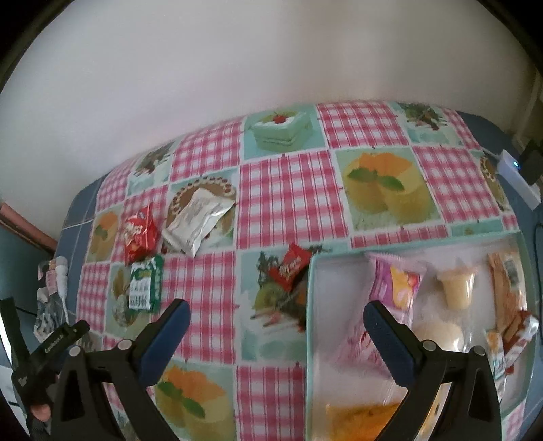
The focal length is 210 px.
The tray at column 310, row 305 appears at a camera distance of 16 cm.
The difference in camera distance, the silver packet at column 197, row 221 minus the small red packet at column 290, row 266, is 4 cm.
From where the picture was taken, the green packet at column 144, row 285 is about 21 cm away.
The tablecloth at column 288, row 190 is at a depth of 24 cm.
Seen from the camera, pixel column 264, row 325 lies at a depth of 19 cm.
